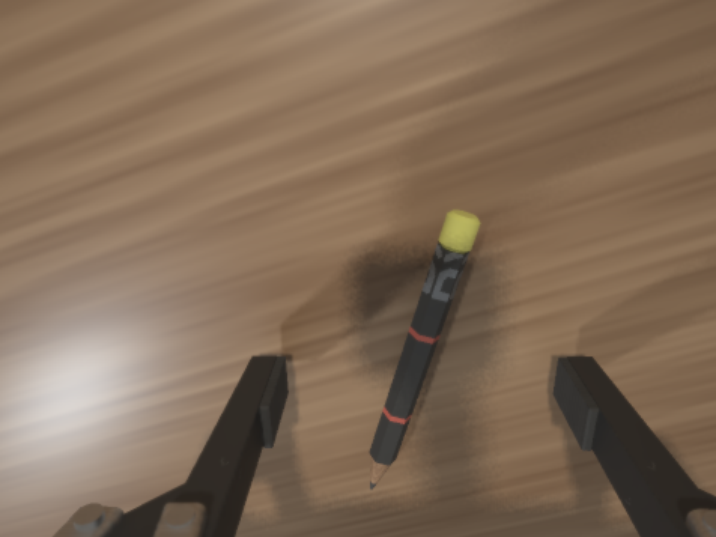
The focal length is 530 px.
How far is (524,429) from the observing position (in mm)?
151

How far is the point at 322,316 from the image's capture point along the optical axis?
0.464ft

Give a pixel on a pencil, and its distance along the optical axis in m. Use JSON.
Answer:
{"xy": [423, 337], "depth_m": 0.134}

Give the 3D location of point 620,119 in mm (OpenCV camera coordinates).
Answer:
(59, -34, 121)

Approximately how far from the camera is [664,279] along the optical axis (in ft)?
0.437

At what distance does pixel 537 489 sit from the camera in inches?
6.23

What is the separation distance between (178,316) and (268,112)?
0.197ft

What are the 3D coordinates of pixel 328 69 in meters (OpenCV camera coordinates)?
(-0.007, -0.044, 0.120)

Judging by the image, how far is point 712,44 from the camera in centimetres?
11.4

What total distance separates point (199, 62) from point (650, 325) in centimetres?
12.9

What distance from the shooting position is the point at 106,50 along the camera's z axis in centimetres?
12.1

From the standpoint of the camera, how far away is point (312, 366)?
0.147m

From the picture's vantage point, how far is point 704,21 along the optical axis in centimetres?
11.3
